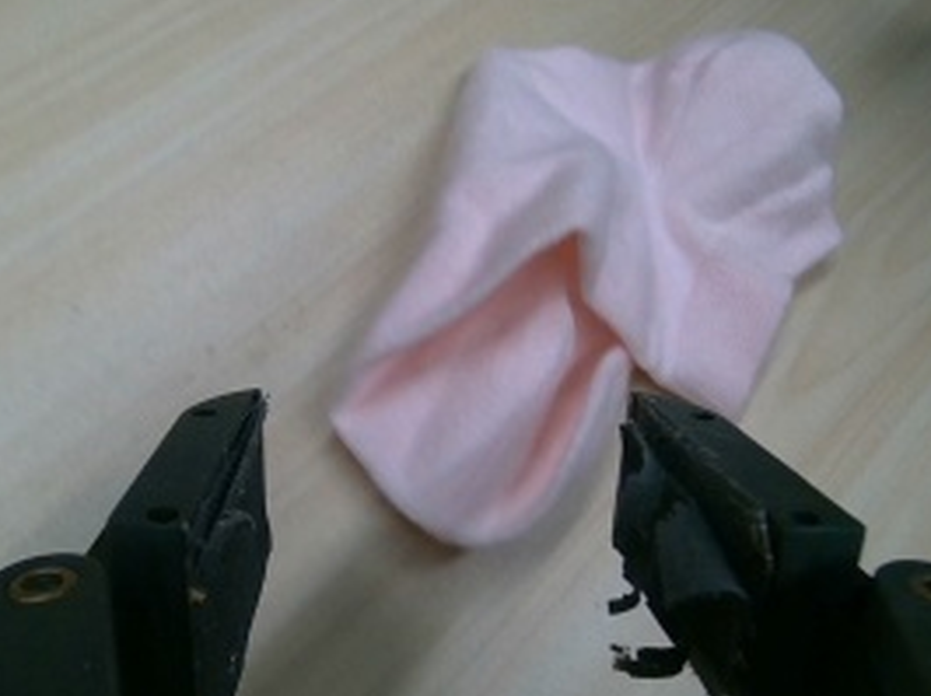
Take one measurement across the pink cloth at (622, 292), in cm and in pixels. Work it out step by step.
Real size ≈ 7.8 cm
Edges: (439, 218), (763, 349)
Size in pixels = sqrt((763 - 439)^2 + (349 - 218)^2) = 349 px
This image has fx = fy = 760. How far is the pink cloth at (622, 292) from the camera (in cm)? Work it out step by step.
Depth = focal length * real size / size in pixels = 760 * 7.8 / 349 = 17.0 cm
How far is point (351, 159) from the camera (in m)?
0.169
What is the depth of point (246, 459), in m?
0.092
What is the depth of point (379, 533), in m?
0.139
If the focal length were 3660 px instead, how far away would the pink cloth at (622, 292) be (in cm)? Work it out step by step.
Depth = focal length * real size / size in pixels = 3660 * 7.8 / 349 = 81.8 cm
